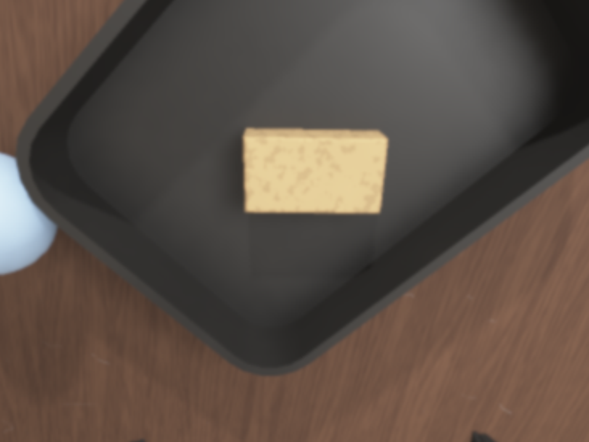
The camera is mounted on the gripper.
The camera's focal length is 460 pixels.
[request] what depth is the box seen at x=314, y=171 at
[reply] It's 0.217 meters away.
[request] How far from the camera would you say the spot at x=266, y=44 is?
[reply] I'd say 0.219 meters.
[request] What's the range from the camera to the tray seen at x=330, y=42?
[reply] Roughly 0.219 meters.
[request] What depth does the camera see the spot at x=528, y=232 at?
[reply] It's 0.258 meters away.
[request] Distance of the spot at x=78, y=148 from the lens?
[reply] It's about 0.233 meters away.
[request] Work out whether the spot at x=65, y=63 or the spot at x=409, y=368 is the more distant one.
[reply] The spot at x=409, y=368 is more distant.
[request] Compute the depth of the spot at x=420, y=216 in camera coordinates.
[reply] 0.250 meters, roughly.
